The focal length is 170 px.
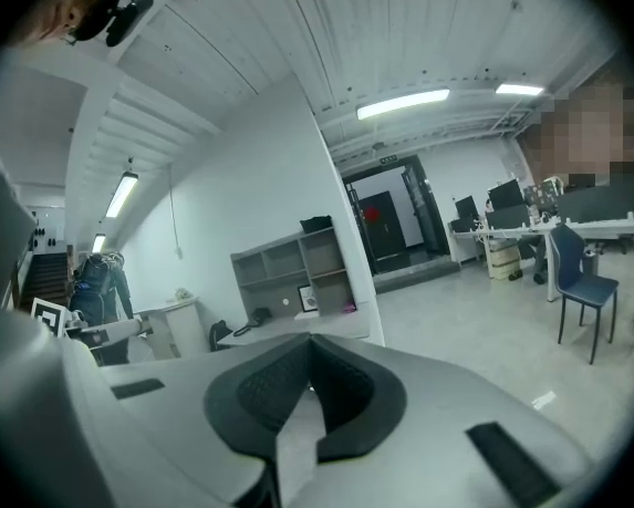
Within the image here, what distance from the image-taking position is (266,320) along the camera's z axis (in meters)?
1.284

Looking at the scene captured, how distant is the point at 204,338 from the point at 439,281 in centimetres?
372.9

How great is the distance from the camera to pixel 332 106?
1695mm

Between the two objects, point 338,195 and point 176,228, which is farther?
point 176,228

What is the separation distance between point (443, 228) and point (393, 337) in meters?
2.729

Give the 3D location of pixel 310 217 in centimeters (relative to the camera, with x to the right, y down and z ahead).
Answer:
(-4.8, -26.7, 118.5)

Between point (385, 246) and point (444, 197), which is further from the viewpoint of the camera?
point (385, 246)

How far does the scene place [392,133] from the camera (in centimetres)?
223.1

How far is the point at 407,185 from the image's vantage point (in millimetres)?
3719

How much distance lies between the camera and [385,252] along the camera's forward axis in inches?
157.76

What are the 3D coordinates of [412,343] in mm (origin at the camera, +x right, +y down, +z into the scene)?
(981, 926, 1465)

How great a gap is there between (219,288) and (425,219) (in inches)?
167.00

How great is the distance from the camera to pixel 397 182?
12.516 ft

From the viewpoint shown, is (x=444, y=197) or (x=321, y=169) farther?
(x=444, y=197)

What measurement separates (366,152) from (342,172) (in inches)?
26.64

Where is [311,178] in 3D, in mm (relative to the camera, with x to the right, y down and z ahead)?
(-39, -560, 1160)

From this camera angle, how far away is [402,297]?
2.713m

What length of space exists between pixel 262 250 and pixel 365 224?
339.1cm

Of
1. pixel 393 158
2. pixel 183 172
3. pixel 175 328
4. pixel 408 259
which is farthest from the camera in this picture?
pixel 408 259

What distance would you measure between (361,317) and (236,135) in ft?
6.260

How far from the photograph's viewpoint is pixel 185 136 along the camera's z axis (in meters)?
1.401

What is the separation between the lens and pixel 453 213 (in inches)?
115.30

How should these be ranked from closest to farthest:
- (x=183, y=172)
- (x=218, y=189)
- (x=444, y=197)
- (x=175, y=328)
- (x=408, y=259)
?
(x=175, y=328), (x=218, y=189), (x=183, y=172), (x=444, y=197), (x=408, y=259)
